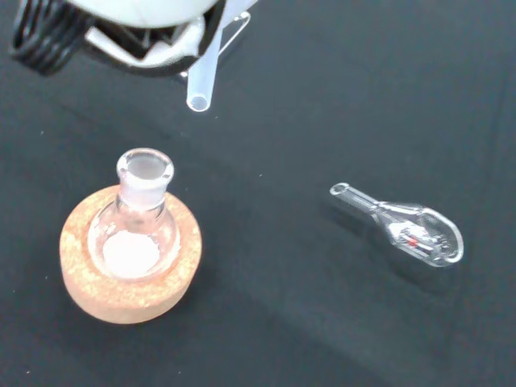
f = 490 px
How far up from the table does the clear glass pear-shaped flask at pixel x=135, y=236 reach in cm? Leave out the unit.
8.9

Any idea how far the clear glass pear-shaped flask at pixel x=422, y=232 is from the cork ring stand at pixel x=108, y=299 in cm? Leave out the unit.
23.2

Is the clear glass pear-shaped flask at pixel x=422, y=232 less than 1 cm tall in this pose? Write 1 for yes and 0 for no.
0

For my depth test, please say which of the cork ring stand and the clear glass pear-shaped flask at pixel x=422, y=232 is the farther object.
clear glass pear-shaped flask

